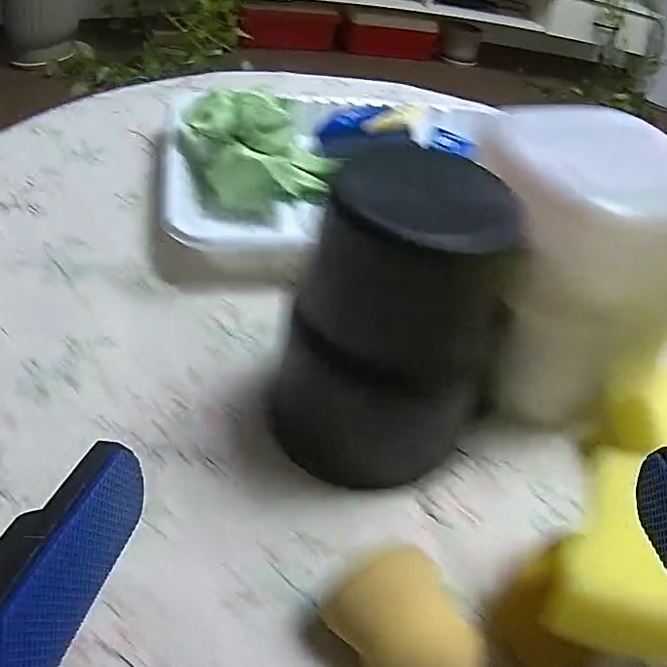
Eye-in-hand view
How wide must the gripper open to fit around the black container at (420,234) in cm? Leave out the unit.
5.8
Estimate how far from the lens the green cloth is. Measure in cm. Leave out the unit.
33.5
